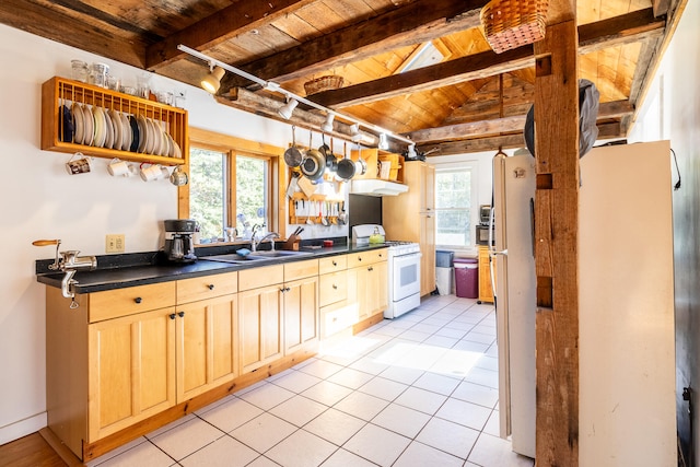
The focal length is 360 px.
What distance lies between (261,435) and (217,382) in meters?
0.52

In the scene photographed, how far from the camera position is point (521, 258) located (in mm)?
1918

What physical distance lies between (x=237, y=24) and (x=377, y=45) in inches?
34.5

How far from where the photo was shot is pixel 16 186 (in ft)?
6.63

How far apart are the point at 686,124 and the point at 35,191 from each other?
11.6 ft

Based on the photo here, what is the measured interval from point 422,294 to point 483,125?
2454 mm

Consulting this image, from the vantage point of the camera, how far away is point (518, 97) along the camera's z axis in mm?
4965

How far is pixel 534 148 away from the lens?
1.68 metres

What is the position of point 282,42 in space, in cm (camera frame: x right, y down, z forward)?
(-50, -141, 268)

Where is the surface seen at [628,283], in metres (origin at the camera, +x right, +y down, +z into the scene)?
(1.27, 0.23, 1.66)

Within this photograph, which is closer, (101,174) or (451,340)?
(101,174)

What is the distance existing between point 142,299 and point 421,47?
11.3 ft

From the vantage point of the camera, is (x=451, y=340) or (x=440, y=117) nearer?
(x=451, y=340)

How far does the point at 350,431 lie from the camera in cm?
212

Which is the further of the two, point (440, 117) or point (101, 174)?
point (440, 117)

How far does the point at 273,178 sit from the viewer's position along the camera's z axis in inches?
145

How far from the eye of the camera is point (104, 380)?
1848 millimetres

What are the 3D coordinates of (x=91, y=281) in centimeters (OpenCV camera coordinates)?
(-133, 25, 187)

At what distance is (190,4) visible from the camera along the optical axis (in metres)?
2.19

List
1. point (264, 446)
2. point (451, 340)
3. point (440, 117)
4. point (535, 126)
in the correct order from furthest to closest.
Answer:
1. point (440, 117)
2. point (451, 340)
3. point (264, 446)
4. point (535, 126)

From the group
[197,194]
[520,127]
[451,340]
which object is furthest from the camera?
[520,127]

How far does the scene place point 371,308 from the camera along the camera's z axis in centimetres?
409

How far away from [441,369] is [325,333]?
1066 mm
